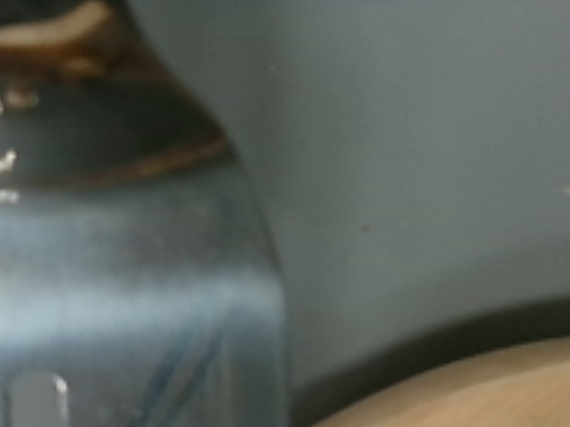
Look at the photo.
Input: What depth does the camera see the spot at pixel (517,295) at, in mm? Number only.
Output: 153
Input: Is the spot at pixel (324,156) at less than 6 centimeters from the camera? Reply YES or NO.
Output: NO
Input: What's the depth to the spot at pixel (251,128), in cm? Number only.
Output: 14.0
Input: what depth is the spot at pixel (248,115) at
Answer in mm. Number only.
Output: 139
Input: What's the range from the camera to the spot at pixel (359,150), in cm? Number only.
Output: 14.3
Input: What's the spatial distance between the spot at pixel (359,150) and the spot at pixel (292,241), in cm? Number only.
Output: 1.7
